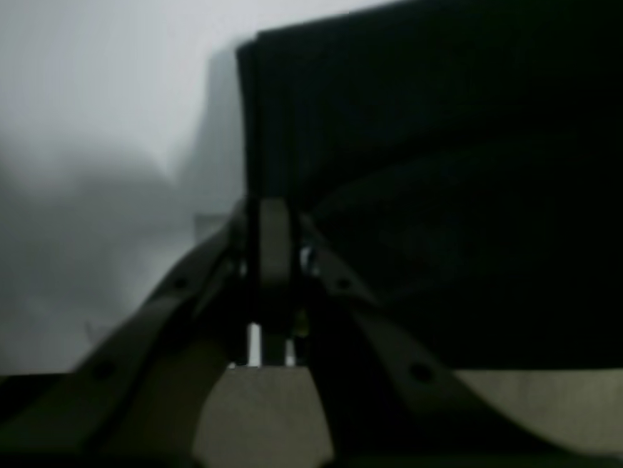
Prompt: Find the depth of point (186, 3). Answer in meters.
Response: It's about 0.165 m away.

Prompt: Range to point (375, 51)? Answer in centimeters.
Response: Its depth is about 17.5 cm.

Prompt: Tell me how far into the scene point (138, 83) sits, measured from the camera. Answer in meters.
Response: Looks like 0.177 m.

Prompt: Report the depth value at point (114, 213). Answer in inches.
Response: It's roughly 7.9 in from the lens.

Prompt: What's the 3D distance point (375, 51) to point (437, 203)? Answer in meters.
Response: Just about 0.075 m.

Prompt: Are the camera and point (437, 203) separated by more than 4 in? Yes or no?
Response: Yes

